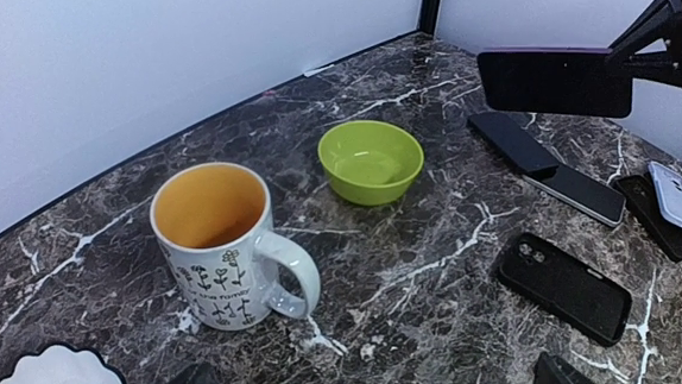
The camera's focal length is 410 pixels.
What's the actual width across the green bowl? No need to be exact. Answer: Approx. 0.11 m
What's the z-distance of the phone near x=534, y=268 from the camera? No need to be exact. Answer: Approx. 0.39 m
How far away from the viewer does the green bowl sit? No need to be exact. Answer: Approx. 0.48 m
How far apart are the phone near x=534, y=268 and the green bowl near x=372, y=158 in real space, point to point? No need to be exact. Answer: Approx. 0.22 m
